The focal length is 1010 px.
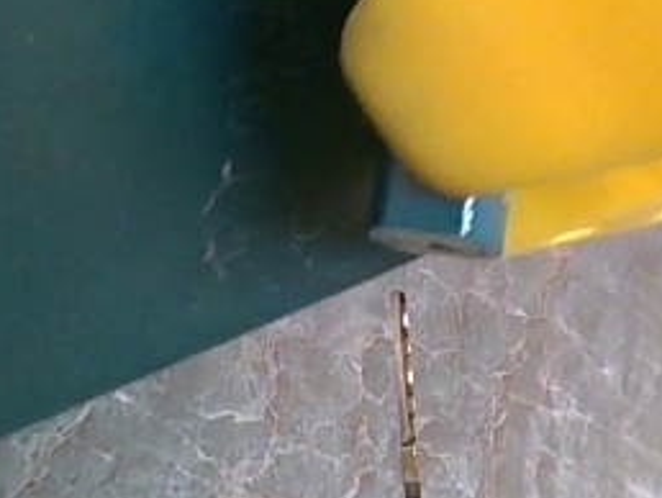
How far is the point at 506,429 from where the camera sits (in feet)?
0.774

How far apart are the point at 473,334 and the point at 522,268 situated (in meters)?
0.038

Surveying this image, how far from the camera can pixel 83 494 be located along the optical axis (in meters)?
0.169

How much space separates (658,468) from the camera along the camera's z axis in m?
0.260

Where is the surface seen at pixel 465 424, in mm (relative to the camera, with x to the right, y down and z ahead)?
(31, 40, 230)

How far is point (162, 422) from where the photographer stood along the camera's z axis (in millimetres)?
186

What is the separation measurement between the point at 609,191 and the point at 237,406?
4.81 inches

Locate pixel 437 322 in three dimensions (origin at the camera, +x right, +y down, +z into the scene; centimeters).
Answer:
(2.6, 1.8, 24.5)

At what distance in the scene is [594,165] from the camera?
70 millimetres

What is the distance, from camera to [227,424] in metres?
0.193

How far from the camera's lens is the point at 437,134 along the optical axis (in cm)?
7.2

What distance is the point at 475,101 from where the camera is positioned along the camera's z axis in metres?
0.069

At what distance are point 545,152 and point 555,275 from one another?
0.735 ft

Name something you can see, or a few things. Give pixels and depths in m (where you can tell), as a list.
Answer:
- padlock (432, 222): 0.079 m
- thin silver key (409, 419)
